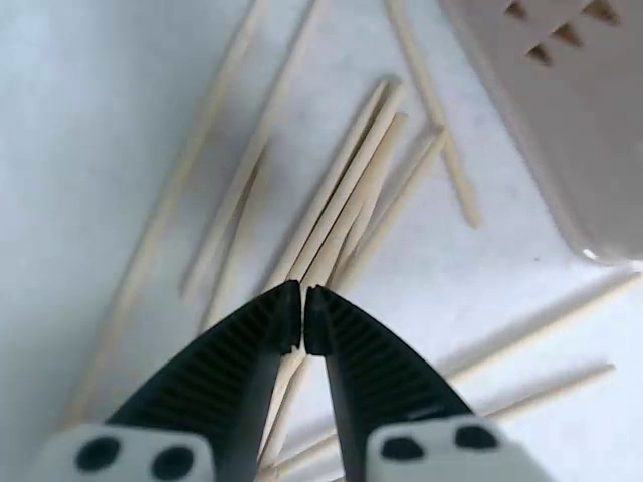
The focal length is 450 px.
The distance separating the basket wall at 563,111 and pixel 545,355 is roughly 96 mm.
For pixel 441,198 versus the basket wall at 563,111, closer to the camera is the basket wall at 563,111.
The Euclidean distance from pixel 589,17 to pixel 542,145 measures 57 mm.
